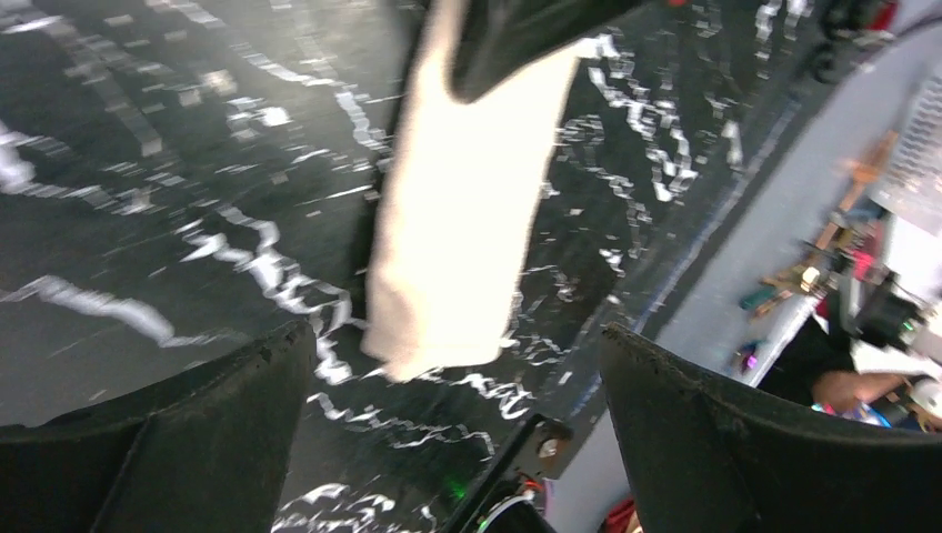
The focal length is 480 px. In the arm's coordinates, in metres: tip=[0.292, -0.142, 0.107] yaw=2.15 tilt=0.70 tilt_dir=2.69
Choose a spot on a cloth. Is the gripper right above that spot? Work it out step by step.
Cloth: at (462, 188)
Where the gripper would land: (332, 222)
Gap right in the image ~ 0.055 m
Gap up in the image ~ 0.012 m
Image right, in the arm's axes = (cos(yaw), sin(yaw)) = (cos(2.15), sin(2.15)) = (-0.547, 0.837)
Image up, in the arm's axes = (-sin(yaw), cos(yaw)) = (-0.837, -0.547)
Move = gap right * image right + gap up * image up = 0.055 * (-0.547, 0.837) + 0.012 * (-0.837, -0.547) = (-0.040, 0.039) m
Target = tip + move = (0.292, -0.142) + (-0.040, 0.039) = (0.252, -0.103) m
Distance to move = sqrt((-0.040)**2 + 0.039**2) = 0.056 m
Lined up (within 0.02 m)? 0.056 >= 0.02, so no
